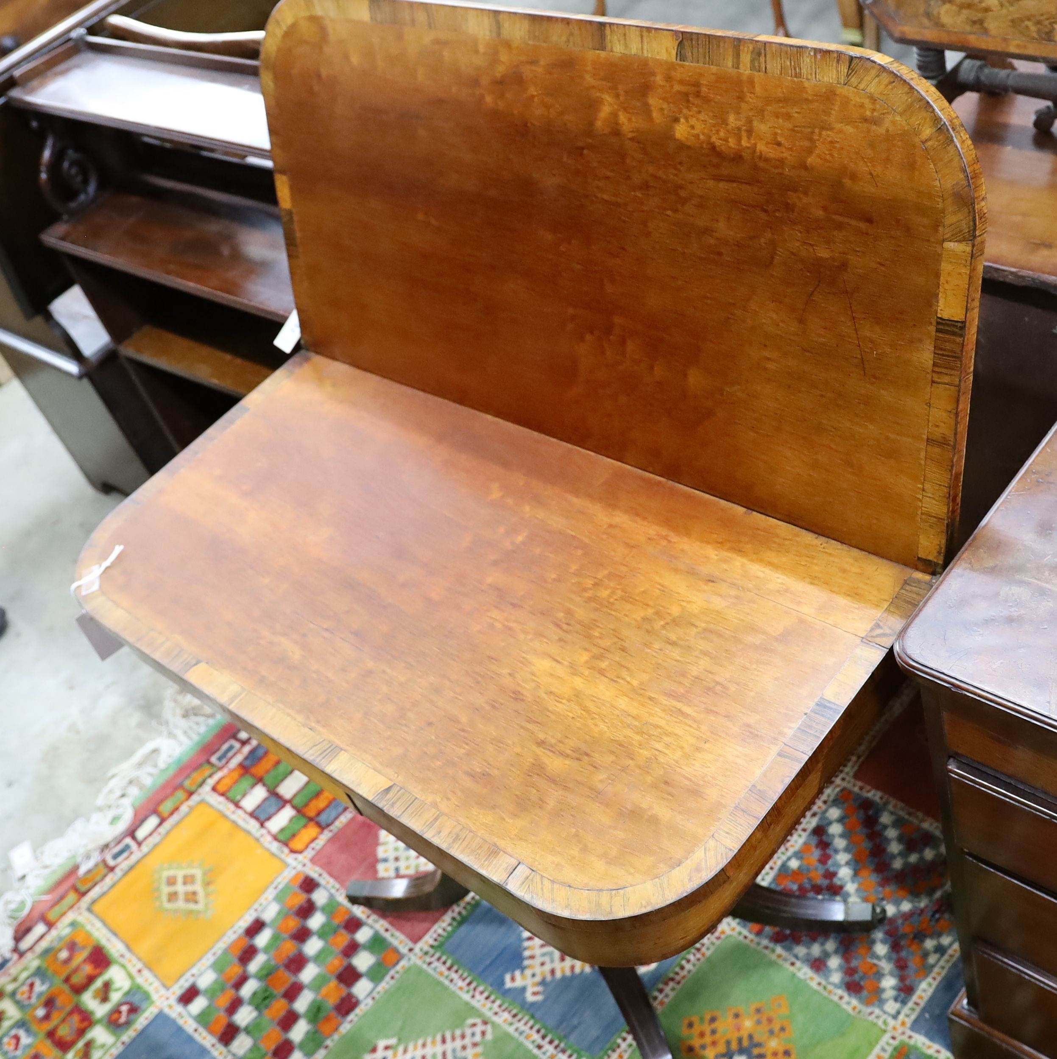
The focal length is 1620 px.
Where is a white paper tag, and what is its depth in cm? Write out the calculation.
Position in the image: (79, 321)
Edges: (62, 293), (99, 350)
Apparent span = √((99 - 62)² + (350 - 293)²) = 68 px
Real span ≈ 10.0 cm
Distance from the camera = focal length × real span / apparent span = 1620 × 10.0 / 68 = 238.2 cm
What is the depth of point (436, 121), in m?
1.43
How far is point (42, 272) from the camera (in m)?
2.27
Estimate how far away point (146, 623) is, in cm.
146.5
